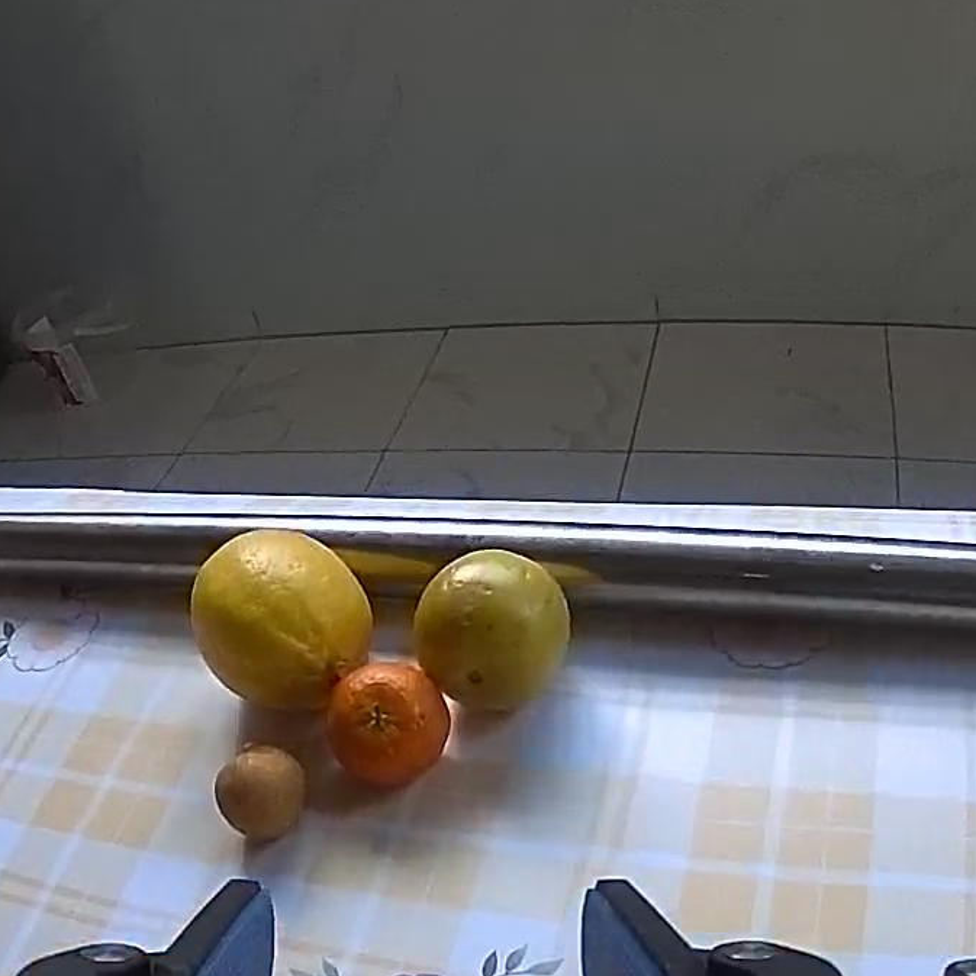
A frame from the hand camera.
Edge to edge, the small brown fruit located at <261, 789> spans 26 millimetres.
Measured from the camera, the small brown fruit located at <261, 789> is 304 millimetres away.
